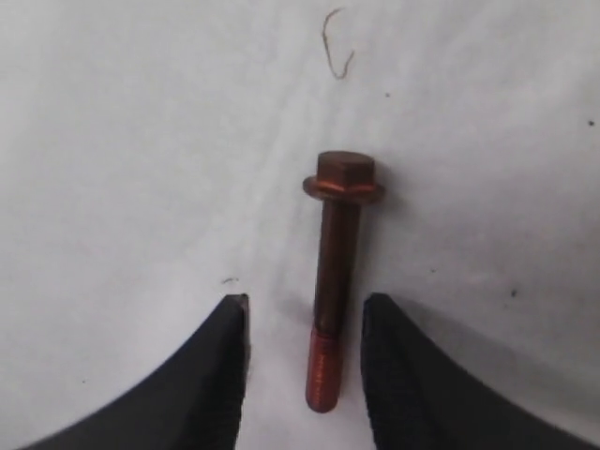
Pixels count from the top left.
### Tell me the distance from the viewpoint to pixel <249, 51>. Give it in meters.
0.121 m.

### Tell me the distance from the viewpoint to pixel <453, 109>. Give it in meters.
0.106 m.

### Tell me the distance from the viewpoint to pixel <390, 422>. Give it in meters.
0.096 m.

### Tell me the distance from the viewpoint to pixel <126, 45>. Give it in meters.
0.137 m.

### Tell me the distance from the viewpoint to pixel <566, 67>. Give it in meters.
0.095 m.

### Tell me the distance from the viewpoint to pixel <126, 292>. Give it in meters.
0.163 m.

